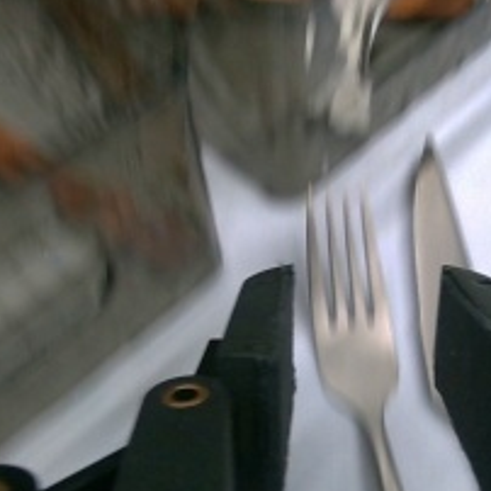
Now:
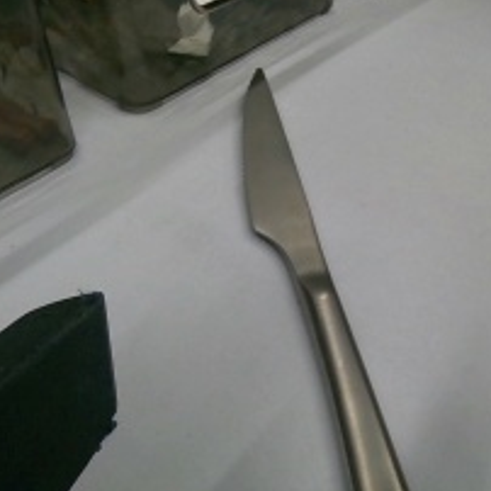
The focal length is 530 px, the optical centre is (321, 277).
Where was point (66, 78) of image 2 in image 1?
[208, 154]
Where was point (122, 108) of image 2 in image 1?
[270, 192]
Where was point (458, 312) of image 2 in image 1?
out of view
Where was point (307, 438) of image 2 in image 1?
out of view
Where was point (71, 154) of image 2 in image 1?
[217, 265]
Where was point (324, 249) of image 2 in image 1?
out of view
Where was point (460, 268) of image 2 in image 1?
out of view
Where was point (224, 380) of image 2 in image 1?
out of view
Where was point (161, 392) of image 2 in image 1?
out of view
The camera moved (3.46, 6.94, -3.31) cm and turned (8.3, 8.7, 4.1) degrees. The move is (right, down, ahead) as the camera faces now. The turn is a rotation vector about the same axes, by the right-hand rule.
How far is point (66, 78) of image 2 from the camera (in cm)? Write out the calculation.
Same point in image 1: (208, 154)
Lens distortion: small
Corrected for the turn = (208, 154) rotated by (-8.3, -8.7, -4.1) degrees = (118, 241)
Shift in y = 241 − 78 = 163 px
Pixels from centre = 241 − 277 = -36 px
Depth = (focal length × move down − pixels from centre × move ahead) ÷ shift = (530 × 6.94 − (-36) × (-3.31)) ÷ 163 = (3678.2 − 119.16) ÷ 163 = 3559.04 ÷ 163 = 21.8 cm
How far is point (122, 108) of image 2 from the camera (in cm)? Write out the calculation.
Same point in image 1: (270, 192)
Lens distortion: small
Corrected for the turn = (270, 192) rotated by (-8.3, -8.7, -4.1) degrees = (185, 275)
Shift in y = 275 − 108 = 167 px
Pixels from centre = 275 − 277 = -2 px
Depth = (focal length × move down − pixels from centre × move ahead) ÷ shift = (530 × 6.94 − (-2) × (-3.31)) ÷ 167 = (3678.2 − 6.62) ÷ 167 = 3671.58 ÷ 167 = 22.0 cm
